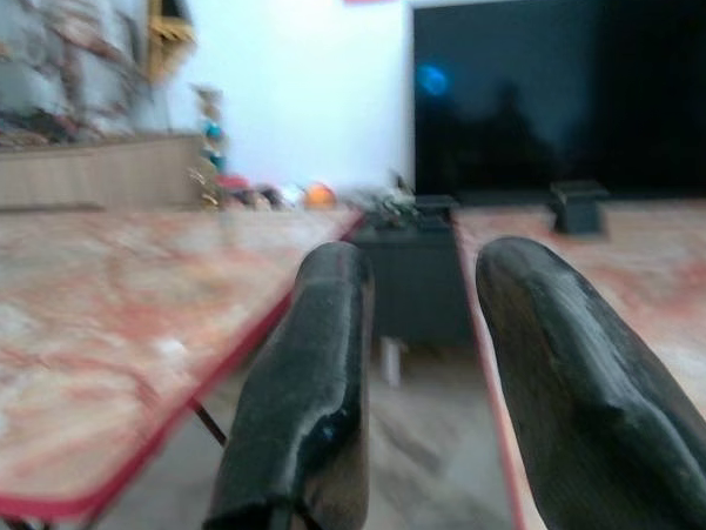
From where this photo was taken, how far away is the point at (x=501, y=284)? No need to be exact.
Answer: 3in
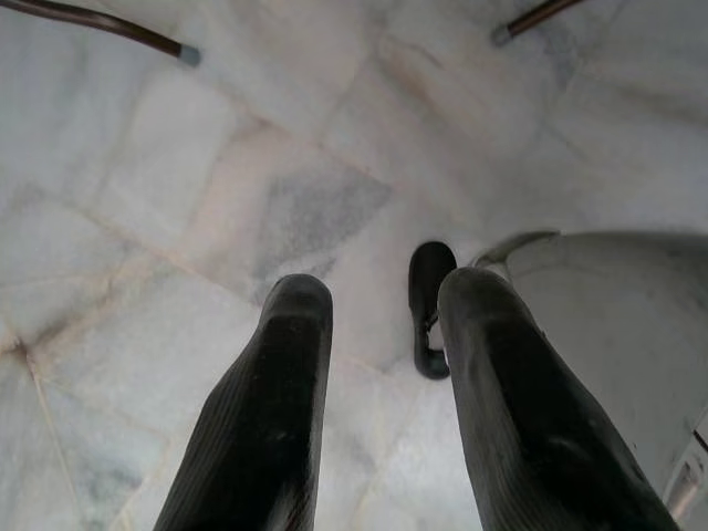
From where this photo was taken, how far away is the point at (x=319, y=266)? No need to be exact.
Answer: 25in
